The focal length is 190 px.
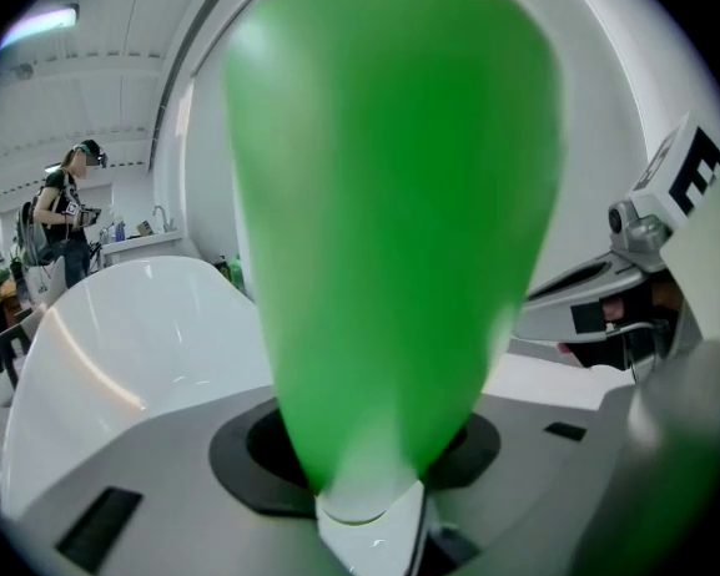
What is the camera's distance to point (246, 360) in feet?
1.334

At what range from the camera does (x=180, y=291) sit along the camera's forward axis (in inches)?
21.82

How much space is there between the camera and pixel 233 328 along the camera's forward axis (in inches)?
17.01

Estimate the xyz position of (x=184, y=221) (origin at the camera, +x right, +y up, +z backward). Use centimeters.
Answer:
(-158.7, 60.9, -125.7)

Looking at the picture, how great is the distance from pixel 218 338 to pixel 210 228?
91.7 centimetres

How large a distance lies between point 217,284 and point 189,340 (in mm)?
261

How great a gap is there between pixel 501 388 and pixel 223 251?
51.70 inches

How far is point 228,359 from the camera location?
457 mm

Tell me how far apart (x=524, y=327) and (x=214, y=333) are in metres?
0.930

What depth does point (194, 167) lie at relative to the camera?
3.219 ft

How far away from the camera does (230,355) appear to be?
452 millimetres

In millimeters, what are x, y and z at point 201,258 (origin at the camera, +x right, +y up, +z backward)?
(-968, 180, -932)

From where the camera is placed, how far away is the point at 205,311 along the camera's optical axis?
520 millimetres

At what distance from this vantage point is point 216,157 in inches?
30.35

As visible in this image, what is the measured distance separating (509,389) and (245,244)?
2.402ft

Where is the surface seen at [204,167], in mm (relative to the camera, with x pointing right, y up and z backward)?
(-1018, 799, -882)

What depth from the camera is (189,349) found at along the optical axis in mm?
527
